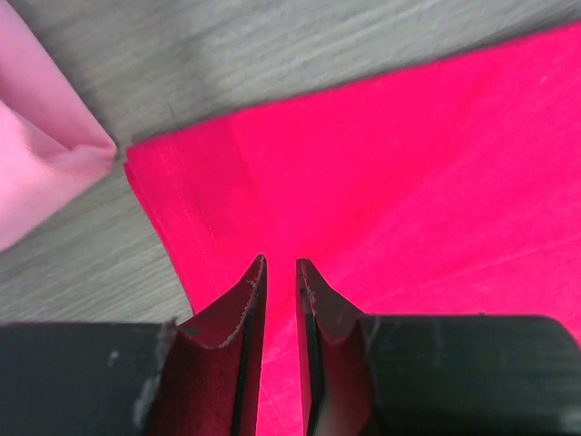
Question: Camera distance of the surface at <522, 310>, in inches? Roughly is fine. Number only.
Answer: 9

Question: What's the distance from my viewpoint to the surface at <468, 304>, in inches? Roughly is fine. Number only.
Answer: 9

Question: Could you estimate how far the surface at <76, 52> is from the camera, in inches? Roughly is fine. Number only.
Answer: 6

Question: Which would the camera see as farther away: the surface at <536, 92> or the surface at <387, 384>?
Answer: surface at <536, 92>

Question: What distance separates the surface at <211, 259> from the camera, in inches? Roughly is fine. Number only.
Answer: 7

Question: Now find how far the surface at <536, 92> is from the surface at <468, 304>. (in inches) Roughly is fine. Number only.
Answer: 5

